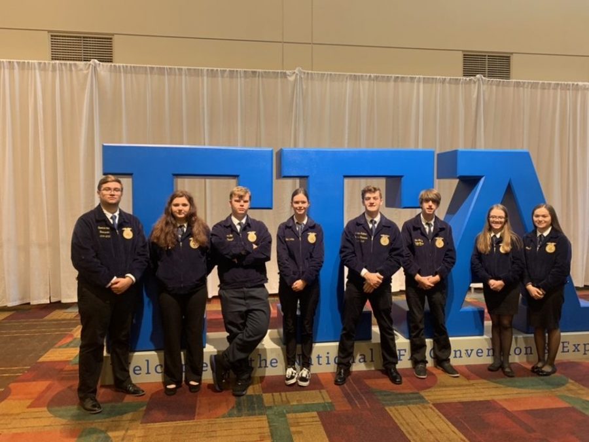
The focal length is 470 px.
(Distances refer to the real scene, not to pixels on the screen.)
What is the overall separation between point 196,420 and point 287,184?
143 inches

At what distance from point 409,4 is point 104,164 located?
4686 mm

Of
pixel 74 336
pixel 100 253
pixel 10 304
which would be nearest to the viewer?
pixel 100 253

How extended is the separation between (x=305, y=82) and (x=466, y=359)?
3802 mm

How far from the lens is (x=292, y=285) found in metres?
3.26

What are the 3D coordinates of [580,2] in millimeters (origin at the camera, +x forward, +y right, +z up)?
(6504, 3968, 3036)

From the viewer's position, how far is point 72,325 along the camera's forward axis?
4.90 meters

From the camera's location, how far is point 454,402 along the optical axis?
3.09m

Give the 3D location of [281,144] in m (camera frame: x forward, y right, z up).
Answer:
(6.00, -0.17, 0.98)

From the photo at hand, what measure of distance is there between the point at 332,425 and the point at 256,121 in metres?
4.07

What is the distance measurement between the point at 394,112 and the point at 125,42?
3511mm

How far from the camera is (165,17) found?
227 inches

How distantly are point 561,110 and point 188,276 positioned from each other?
5864 mm

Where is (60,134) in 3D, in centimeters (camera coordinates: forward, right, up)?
(554, -277, 102)

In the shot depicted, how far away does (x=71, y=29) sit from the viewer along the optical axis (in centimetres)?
562

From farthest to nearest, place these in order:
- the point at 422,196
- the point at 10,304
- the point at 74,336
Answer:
1. the point at 10,304
2. the point at 74,336
3. the point at 422,196

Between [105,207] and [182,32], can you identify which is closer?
[105,207]

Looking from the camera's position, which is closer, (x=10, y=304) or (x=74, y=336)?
(x=74, y=336)

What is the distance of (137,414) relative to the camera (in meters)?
2.93

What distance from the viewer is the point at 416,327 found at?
11.7ft

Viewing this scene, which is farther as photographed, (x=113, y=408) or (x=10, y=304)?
(x=10, y=304)

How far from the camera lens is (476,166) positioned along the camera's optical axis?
12.7 ft

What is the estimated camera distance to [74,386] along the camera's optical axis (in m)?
3.39
